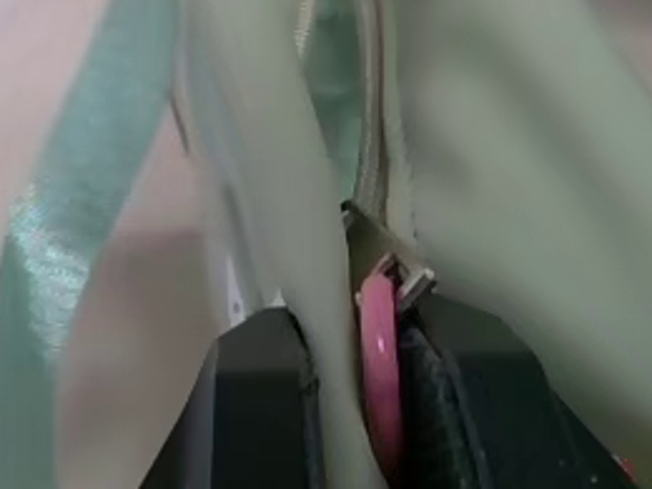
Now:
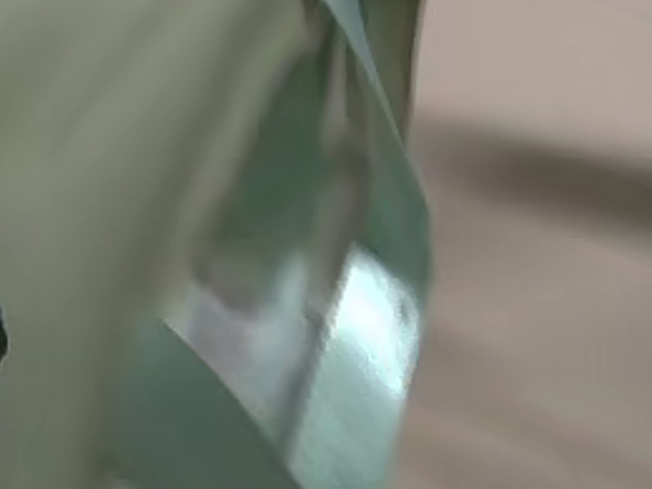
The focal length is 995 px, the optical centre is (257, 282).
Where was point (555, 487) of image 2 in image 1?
out of view
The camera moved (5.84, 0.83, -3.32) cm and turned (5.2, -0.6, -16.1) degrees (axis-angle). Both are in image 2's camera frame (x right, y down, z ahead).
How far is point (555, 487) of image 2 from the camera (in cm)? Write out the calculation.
In image 1: out of view, so can't triangulate
Depth ~ 30.7 cm
